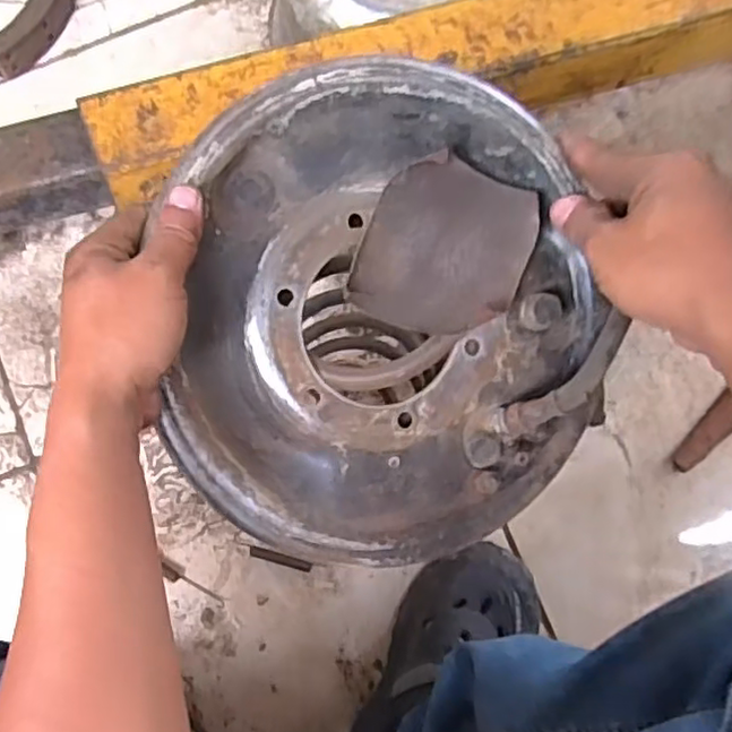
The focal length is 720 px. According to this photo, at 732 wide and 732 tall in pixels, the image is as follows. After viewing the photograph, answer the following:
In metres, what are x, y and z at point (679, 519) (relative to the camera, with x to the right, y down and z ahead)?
(0.279, 0.150, 0.732)

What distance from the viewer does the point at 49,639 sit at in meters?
0.256

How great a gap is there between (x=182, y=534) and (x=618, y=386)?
44.0 centimetres

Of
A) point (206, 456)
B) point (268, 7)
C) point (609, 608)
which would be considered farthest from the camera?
point (268, 7)

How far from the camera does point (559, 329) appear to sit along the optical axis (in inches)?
18.11

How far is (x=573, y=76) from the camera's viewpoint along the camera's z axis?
2.180 feet

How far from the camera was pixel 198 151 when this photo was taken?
1.230ft

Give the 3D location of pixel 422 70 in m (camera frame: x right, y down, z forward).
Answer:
(0.023, -0.150, 0.417)

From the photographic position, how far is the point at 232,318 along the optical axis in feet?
1.324

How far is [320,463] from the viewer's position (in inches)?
16.26

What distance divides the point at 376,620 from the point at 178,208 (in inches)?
18.02

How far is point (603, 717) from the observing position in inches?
17.94

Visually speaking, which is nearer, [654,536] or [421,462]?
[421,462]

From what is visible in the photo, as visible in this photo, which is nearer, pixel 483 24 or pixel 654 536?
pixel 483 24

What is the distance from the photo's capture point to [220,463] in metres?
0.383

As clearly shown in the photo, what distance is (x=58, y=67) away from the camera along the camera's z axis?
75.3 cm

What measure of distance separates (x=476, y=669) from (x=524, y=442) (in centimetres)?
19.2

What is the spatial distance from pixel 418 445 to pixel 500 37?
0.364 metres

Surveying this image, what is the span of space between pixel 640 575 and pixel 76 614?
589 mm

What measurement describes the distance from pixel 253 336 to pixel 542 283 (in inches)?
6.76

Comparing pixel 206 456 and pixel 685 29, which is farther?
pixel 685 29

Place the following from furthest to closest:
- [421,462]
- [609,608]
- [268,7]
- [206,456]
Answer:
[268,7] > [609,608] > [421,462] > [206,456]

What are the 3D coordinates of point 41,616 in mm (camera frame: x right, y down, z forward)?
(-131, 101, 263)
